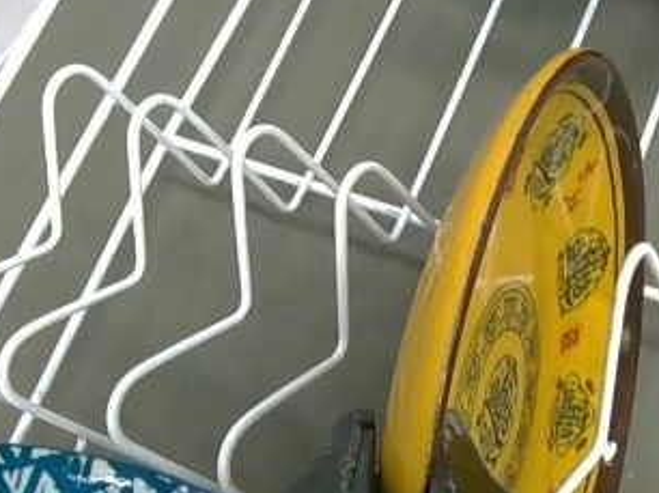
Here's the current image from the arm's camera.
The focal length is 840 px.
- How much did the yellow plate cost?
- I can't tell from the photo.
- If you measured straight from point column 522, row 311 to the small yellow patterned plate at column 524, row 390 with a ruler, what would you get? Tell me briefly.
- Approximately 1.9 cm.
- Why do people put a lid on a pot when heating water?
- A lid keeps heat and steam in, so the water boils sooner and uses less energy.
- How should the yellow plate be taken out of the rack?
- Grip it gently by the rim and lift it straight out of its slot so it doesn't knock against the wires.
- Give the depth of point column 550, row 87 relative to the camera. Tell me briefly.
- Point column 550, row 87 sits about 14.7 cm away.
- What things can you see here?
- A white wire rack, a yellow patterned plate, part of a blue and white patterned item, and dark gripper tips.
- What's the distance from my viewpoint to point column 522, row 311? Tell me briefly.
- I'd say 18.1 cm.
